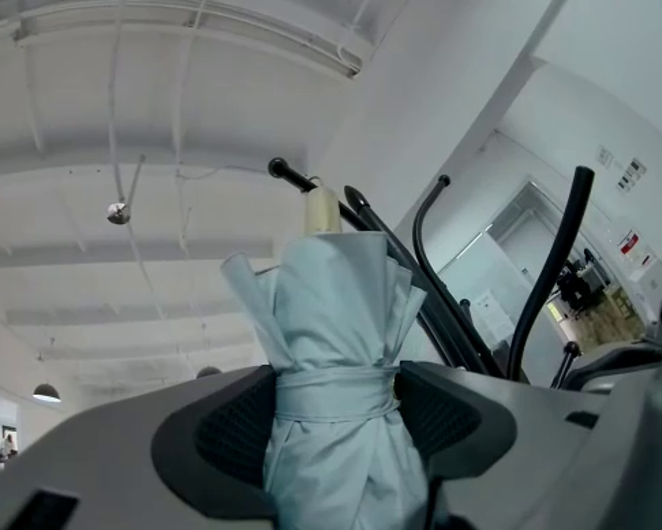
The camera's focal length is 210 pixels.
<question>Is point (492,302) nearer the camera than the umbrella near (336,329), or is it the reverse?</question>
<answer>The nearer to the camera, of point (492,302) and the umbrella near (336,329), is the umbrella near (336,329).</answer>
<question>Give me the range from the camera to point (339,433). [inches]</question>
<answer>The range from the camera to point (339,433) is 3 inches.</answer>
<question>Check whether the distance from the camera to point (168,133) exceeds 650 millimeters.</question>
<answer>yes</answer>
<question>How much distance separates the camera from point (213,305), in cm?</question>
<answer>From where the picture was taken, point (213,305) is about 358 centimeters away.</answer>
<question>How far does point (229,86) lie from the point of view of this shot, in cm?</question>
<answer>Point (229,86) appears at a camera distance of 131 centimeters.</answer>
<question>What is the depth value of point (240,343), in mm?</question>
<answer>Point (240,343) is at a depth of 4857 millimeters.</answer>
